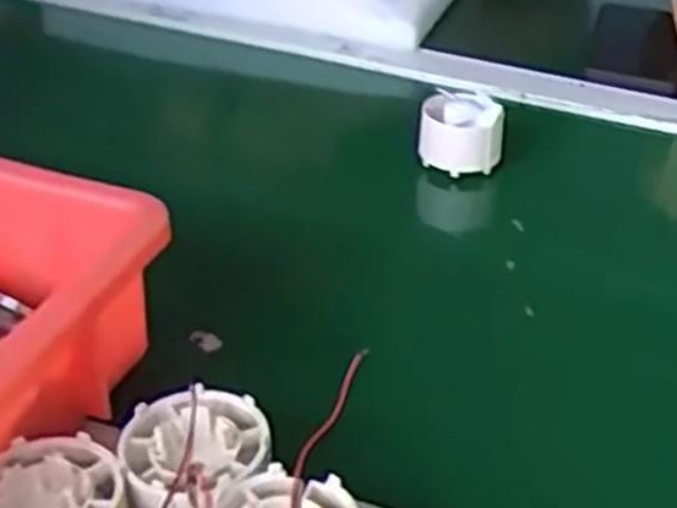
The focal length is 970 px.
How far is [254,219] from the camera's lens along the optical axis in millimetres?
1119

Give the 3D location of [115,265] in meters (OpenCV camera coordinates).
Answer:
(-0.084, 0.004, 0.389)

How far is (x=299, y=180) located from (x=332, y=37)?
13.86 inches

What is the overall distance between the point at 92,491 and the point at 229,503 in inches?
2.03

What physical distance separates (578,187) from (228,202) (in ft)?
1.604

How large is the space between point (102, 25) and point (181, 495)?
1.998 feet

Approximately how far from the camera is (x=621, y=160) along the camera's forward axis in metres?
0.747

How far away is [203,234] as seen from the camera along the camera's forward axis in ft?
3.817

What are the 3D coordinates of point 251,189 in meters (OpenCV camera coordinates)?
(-0.095, -0.073, 1.106)

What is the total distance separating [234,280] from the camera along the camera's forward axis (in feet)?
3.912

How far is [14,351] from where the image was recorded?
347 millimetres

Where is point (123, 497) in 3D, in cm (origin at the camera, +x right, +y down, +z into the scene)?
(-7.4, 8.5, 35.3)

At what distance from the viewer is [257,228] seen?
112.3 centimetres

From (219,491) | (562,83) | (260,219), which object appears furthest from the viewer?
(260,219)

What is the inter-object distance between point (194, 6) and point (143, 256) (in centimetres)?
44.7

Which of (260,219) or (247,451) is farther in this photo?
(260,219)

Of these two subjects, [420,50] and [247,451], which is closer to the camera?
[247,451]

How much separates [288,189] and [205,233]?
0.408 feet

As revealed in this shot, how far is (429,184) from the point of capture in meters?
0.624

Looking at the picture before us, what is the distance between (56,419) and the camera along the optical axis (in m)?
0.400

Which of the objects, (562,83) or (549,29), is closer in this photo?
(562,83)

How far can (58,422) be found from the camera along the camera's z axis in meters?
0.403

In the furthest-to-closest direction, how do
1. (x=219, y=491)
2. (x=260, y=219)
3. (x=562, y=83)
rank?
1. (x=260, y=219)
2. (x=562, y=83)
3. (x=219, y=491)
